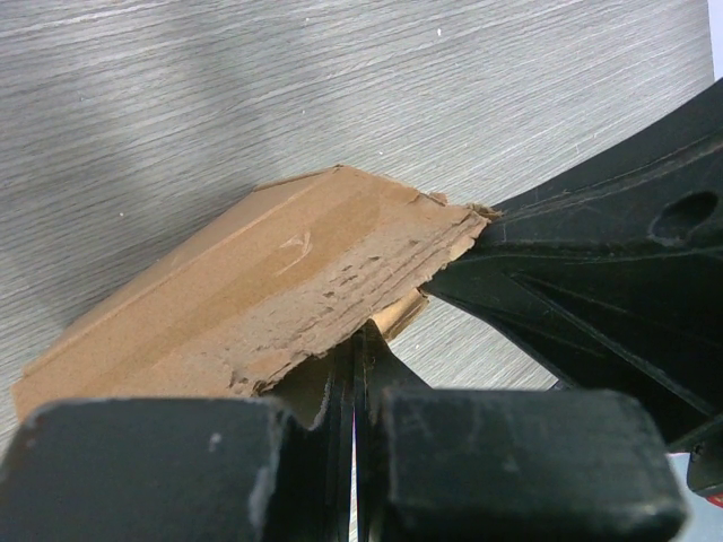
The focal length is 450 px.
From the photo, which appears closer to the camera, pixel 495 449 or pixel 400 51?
pixel 495 449

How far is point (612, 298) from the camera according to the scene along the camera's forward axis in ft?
0.314

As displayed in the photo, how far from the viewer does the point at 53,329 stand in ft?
0.625

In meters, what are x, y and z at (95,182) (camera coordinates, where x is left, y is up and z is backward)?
(0.118, 0.040, -0.194)

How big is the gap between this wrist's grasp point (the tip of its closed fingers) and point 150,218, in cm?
12.0

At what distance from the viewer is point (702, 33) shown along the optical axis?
17.88 inches

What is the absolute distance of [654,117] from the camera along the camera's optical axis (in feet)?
1.381

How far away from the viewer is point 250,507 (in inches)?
1.21

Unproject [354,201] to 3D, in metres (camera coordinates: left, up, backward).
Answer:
(0.002, 0.020, -0.121)

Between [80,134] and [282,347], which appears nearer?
[282,347]

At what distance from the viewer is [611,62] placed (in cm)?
38.0

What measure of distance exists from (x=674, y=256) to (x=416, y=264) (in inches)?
1.93

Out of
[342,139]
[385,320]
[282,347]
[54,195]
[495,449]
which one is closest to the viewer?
[495,449]

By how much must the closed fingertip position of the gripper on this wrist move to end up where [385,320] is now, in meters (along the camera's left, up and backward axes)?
(-0.011, 0.002, -0.004)

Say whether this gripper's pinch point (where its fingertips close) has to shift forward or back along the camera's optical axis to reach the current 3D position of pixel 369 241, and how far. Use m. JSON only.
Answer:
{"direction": "back", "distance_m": 0.041}

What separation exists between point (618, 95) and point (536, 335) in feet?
1.205

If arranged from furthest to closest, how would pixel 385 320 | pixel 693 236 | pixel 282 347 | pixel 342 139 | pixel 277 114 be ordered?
1. pixel 342 139
2. pixel 277 114
3. pixel 385 320
4. pixel 282 347
5. pixel 693 236

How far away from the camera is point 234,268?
11.4 centimetres

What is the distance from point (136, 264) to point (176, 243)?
0.81 inches

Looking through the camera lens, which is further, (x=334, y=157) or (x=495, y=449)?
(x=334, y=157)

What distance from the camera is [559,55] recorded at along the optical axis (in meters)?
0.344

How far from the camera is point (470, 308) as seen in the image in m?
0.126

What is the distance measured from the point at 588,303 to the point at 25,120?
0.217 metres

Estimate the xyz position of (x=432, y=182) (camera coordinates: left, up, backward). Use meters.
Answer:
(-0.045, 0.060, -0.290)

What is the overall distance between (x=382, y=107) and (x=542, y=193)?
0.608ft

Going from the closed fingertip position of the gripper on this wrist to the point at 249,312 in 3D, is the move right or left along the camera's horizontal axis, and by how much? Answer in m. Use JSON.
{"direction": "left", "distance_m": 0.023}

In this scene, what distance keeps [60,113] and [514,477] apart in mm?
223
